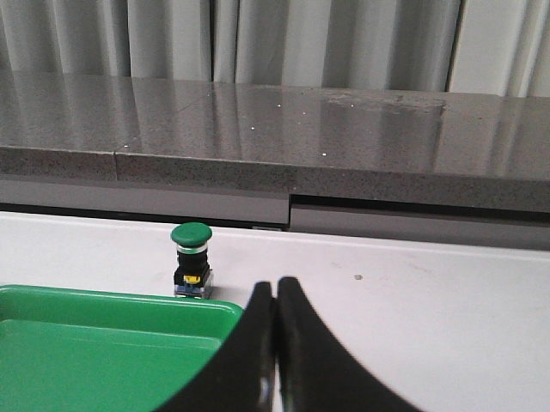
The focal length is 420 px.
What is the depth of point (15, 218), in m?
0.578
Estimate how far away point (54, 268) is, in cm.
47.5
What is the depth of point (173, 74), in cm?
101.5
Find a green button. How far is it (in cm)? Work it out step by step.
Position in the image: (193, 233)
Edges: (171, 234), (211, 234)
Size in pixels = 211 − 171 = 40 px
True size ≈ 3.7 cm
Distance from the camera = focal length × true size / size in pixels = 420 × 3.7 / 40 = 38.9 cm
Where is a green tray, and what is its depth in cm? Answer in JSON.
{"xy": [81, 351], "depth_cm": 35.8}
